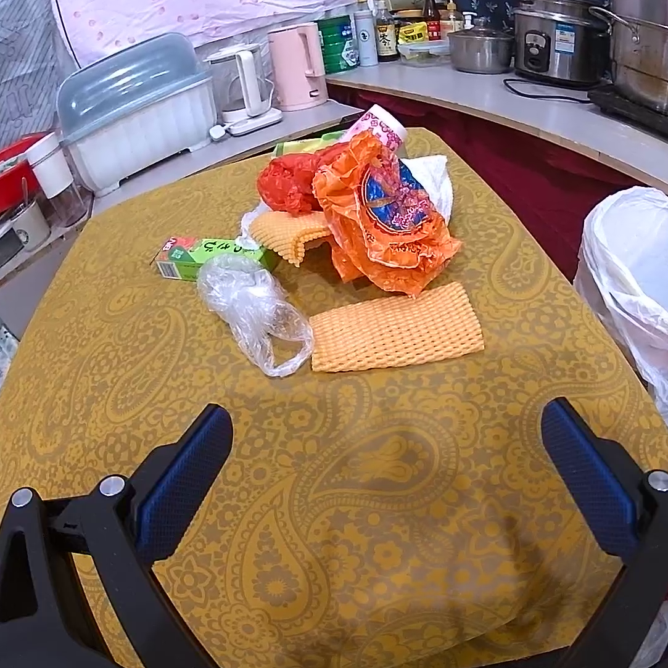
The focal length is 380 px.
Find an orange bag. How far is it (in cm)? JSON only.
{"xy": [383, 224], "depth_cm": 29.4}
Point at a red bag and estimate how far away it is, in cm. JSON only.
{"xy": [284, 185], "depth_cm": 36.5}
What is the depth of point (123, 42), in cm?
65.9
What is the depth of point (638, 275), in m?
0.460
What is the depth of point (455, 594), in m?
0.161
